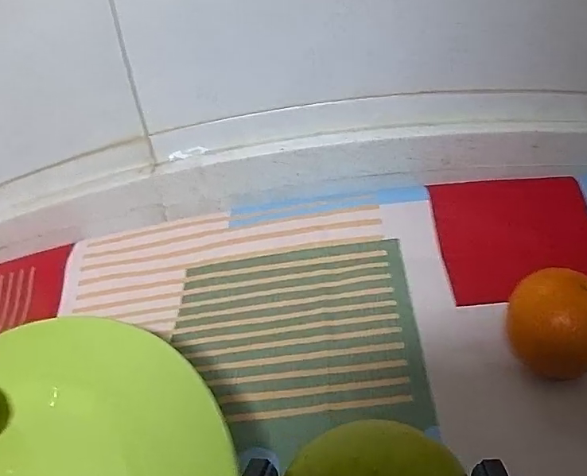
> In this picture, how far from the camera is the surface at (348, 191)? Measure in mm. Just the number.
263
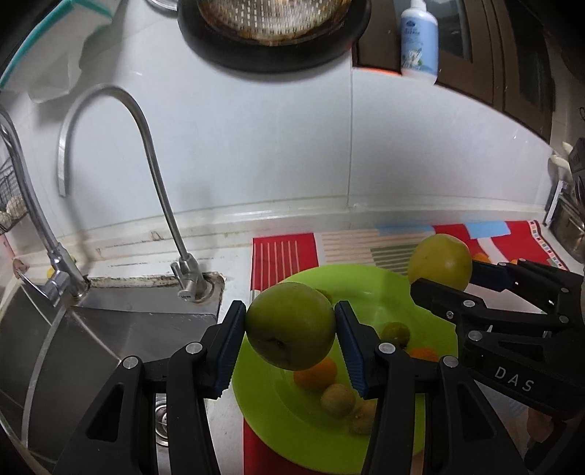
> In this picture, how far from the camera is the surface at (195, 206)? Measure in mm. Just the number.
311
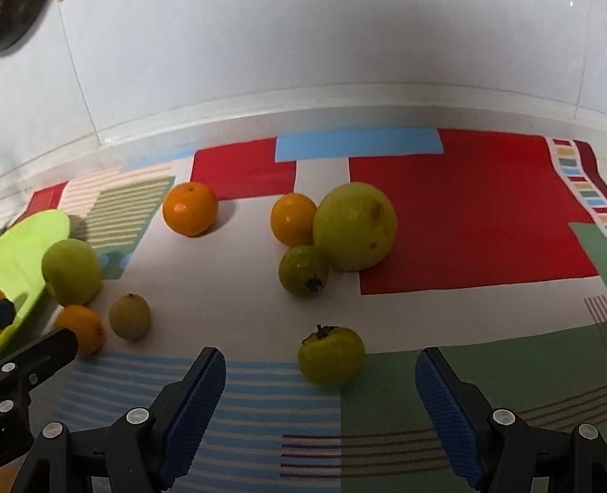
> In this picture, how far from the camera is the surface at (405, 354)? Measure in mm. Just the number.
145
